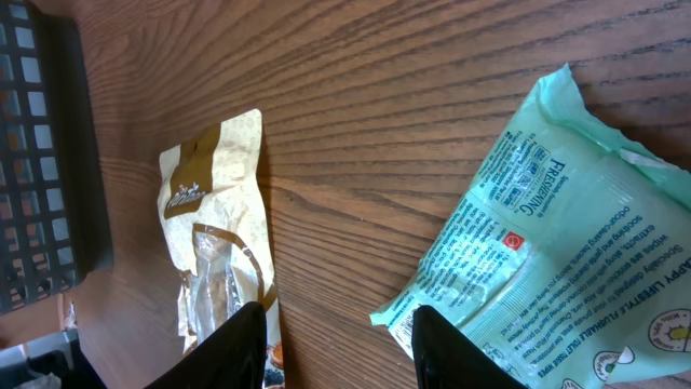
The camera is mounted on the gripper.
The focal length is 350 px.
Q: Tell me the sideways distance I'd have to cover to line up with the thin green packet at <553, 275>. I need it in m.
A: From here, 0.062 m to the right.
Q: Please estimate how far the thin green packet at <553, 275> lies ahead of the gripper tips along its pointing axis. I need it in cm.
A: Something like 1.1 cm.
